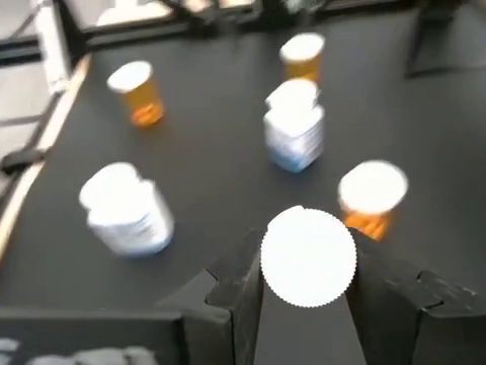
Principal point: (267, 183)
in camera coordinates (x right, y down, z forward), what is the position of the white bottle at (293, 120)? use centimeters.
(2.4, -6.2, 32.0)

